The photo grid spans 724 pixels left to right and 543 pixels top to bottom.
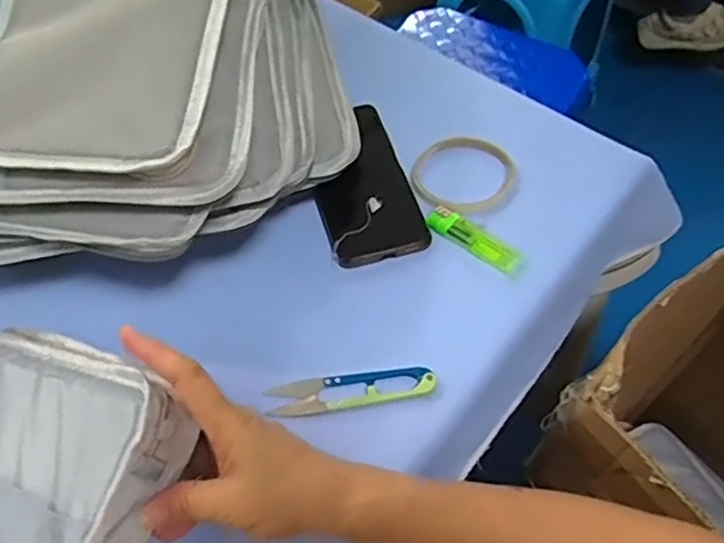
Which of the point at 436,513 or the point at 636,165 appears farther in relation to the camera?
the point at 636,165

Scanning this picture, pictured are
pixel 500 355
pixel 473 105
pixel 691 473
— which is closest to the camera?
pixel 500 355

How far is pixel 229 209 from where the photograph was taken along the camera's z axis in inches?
17.53

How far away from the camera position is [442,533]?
35.1 cm

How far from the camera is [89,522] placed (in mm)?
334

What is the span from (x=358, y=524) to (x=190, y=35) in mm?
310

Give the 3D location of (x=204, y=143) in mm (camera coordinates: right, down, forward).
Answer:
(-98, -79, 407)

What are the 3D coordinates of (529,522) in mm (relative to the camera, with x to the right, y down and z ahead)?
(90, 135, 358)

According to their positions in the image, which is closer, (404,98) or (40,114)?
(40,114)

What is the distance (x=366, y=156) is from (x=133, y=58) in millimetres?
218

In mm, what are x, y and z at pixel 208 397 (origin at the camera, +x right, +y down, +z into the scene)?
(-83, 68, 355)

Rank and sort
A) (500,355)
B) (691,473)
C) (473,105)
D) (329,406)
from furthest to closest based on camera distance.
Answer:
(691,473), (473,105), (500,355), (329,406)

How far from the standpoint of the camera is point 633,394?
3.285 ft

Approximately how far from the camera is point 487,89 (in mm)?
668

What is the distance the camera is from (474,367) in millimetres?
513

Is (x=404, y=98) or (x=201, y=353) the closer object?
(x=201, y=353)

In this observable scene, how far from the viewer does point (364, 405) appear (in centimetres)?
46.4

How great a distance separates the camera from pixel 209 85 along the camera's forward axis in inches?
15.97

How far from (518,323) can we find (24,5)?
43.3cm

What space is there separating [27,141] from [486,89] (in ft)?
1.436

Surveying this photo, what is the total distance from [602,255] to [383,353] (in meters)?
0.352

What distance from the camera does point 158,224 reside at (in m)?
0.420
